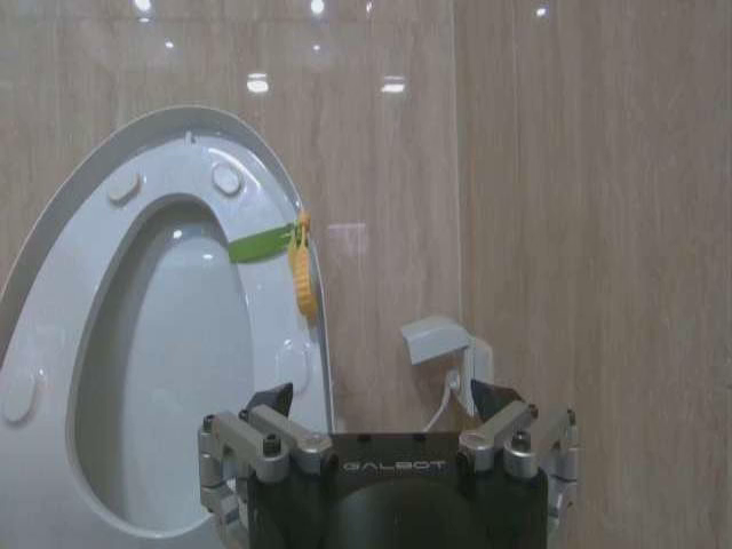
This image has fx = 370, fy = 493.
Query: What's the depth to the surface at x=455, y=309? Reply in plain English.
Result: About 785 millimetres.
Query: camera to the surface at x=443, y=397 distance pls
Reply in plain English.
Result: About 764 millimetres from the camera.
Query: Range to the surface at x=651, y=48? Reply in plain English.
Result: Its depth is about 343 millimetres.
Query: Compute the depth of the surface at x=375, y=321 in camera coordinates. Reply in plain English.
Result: The surface at x=375, y=321 sits about 771 millimetres away.
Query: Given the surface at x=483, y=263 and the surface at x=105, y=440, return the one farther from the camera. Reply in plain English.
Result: Looks like the surface at x=483, y=263.
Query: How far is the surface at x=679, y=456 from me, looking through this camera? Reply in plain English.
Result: It's 325 millimetres away.
